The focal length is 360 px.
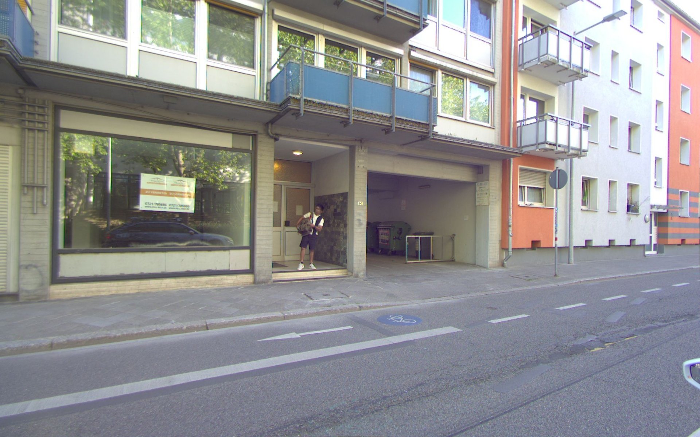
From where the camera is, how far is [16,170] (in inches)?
240

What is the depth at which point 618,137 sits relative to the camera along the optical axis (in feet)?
53.5

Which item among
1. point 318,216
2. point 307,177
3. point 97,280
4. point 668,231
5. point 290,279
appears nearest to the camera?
point 97,280

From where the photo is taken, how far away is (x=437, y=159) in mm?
11673

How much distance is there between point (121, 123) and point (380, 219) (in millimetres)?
10852

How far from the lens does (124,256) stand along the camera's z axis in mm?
6968

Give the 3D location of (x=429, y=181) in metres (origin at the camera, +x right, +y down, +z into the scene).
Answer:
(3.15, -1.55, 14.75)

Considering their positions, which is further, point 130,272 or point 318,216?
point 318,216

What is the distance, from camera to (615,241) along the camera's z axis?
54.3 feet

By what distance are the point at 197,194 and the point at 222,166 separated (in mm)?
6902

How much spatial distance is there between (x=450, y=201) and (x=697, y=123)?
18.6 meters

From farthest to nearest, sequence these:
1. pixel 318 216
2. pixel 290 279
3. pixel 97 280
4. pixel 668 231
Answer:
pixel 668 231 > pixel 318 216 > pixel 290 279 > pixel 97 280

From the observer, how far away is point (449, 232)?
13662 millimetres

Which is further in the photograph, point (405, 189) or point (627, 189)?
point (627, 189)

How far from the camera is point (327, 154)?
34.9ft

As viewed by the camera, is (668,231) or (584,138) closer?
(584,138)

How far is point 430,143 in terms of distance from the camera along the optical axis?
1019 centimetres

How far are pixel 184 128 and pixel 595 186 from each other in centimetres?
1590

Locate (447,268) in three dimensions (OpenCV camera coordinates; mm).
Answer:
(2957, 1419, 11128)

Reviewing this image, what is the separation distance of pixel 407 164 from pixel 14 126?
897cm

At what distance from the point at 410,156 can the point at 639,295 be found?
6.57 m

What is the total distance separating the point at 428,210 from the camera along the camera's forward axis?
14.8 m

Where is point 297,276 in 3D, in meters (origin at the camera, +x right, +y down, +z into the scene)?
(-1.34, 1.29, 8.70)
